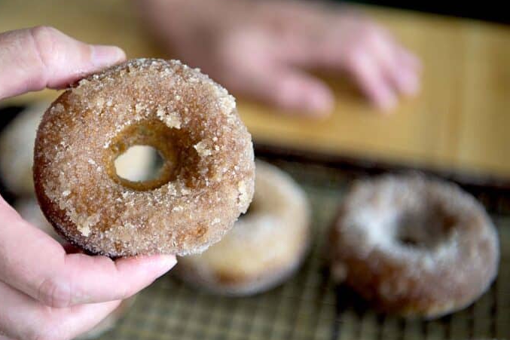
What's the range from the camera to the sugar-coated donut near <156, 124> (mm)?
About 391 mm.
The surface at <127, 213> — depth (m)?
About 0.374 m.
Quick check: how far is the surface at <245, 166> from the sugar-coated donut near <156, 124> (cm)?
About 3.9 cm.
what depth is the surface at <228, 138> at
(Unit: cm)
About 38.0 cm.
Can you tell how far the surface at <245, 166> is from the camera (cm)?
About 38.1 cm.
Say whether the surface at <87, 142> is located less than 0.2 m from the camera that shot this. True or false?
False.
